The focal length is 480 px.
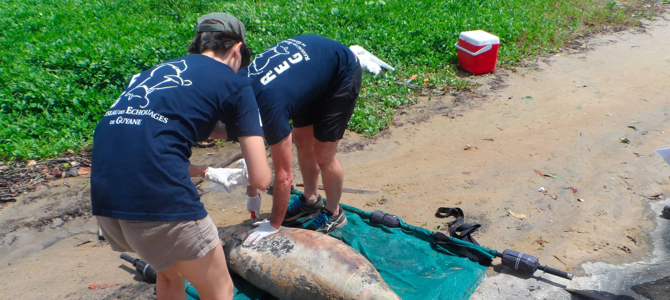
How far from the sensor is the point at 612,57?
7.04 m

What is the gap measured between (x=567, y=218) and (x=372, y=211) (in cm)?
149

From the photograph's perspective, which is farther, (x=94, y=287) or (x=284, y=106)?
(x=94, y=287)

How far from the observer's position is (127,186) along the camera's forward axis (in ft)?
5.89

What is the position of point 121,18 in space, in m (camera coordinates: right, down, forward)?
(-3.70, -2.27, 8.32)

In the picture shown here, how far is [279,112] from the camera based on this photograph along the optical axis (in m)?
2.64

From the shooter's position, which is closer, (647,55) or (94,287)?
(94,287)

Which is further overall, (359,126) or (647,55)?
(647,55)

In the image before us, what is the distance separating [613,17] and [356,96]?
24.9 feet

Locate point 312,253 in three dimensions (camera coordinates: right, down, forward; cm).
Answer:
(-13, 60, 278)

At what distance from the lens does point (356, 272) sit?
266 cm

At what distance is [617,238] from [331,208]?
2.05 meters

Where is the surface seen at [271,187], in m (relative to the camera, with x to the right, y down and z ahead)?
(-0.54, 0.31, 4.07)

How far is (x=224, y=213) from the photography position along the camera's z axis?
4043mm

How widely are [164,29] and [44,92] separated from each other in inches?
94.8

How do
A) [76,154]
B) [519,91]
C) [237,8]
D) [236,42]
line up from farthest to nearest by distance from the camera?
[237,8] → [519,91] → [76,154] → [236,42]

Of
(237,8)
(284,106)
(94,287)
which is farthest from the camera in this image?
(237,8)

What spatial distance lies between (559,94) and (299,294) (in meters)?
4.62

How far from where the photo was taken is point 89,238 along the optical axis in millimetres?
3736

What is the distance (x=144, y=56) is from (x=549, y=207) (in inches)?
193

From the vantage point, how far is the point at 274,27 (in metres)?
7.29

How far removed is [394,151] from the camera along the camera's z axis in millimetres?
4914

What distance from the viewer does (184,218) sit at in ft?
6.25
